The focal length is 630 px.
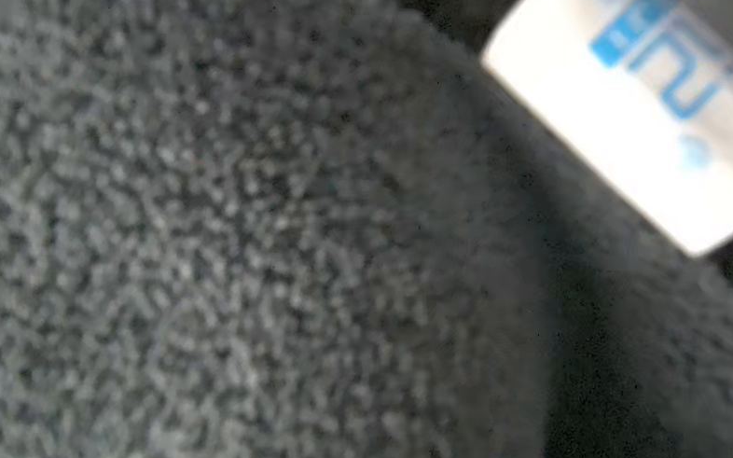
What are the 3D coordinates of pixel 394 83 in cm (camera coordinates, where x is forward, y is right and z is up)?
(5.7, 0.3, 1.2)

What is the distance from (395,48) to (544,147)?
0.62 inches

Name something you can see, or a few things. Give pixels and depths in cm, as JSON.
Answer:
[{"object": "fluffy grey cloth", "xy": [170, 264], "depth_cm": 5.3}]

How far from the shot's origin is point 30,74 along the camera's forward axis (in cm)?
5.4

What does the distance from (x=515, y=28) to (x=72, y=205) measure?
0.134 feet

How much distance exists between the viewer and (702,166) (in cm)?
5.4

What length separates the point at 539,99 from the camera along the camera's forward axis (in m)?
0.057

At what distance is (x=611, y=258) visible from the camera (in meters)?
0.059

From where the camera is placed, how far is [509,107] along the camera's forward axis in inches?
2.30

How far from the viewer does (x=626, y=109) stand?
0.055 meters

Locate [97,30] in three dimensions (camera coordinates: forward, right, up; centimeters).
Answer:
(5.4, -2.2, 1.5)

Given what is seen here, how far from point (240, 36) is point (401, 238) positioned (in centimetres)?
2.1

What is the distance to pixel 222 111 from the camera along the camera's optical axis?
5.4 centimetres

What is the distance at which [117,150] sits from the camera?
0.053m
